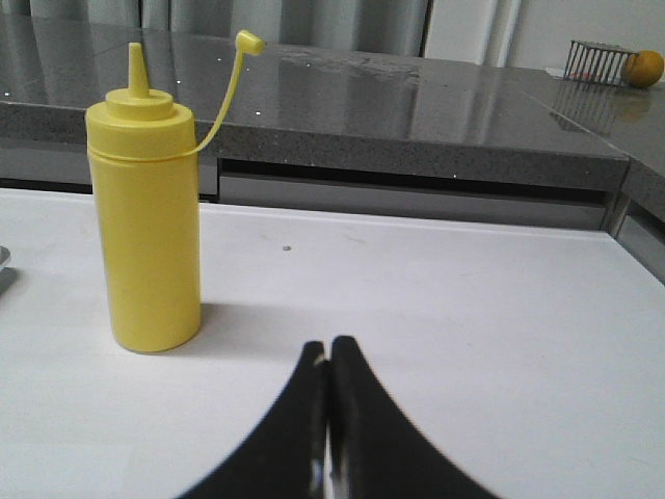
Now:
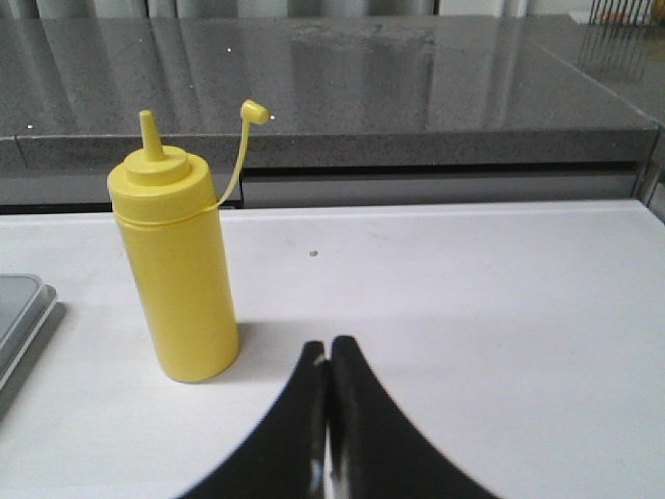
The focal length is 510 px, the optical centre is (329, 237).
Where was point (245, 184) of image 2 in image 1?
[223, 179]
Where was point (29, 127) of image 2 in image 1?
[6, 94]
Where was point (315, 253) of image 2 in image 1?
[288, 248]
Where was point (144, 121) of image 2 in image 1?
[133, 54]
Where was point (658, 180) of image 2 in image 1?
[626, 213]
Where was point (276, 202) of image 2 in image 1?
[253, 199]
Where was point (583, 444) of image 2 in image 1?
[554, 441]
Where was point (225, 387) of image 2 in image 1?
[183, 360]
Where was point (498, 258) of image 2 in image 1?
[472, 268]
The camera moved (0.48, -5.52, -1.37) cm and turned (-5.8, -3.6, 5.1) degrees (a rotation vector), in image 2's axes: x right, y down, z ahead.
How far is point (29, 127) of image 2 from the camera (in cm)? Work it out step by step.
Match in image 1: (6, 94)
Lens distortion: small
Without the rotation = (6, 94) rotated by (5.8, 3.6, -5.1) degrees = (27, 71)
Disparity in y = 71 − 127 = -56 px
Pixels from centre = 71 − 237 = -166 px
Depth = (focal length × move down − pixels from centre × move ahead) ÷ disparity = (510 × (-5.52) − (-166) × (-1.37)) ÷ (-56) = (-2815.2 − 227.42) ÷ (-56) = -3042.62 ÷ (-56) = 54.3 cm
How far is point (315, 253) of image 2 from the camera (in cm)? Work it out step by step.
Match in image 1: (288, 248)
Lens distortion: small
Without the rotation = (288, 248) rotated by (5.8, 3.6, -5.1) degrees = (319, 199)
Disparity in y = 199 − 253 = -54 px
Pixels from centre = 199 − 237 = -38 px
Depth = (focal length × move down − pixels from centre × move ahead) ÷ disparity = (510 × (-5.52) − (-38) × (-1.37)) ÷ (-54) = (-2815.2 − 52.06) ÷ (-54) = -2867.26 ÷ (-54) = 53.1 cm
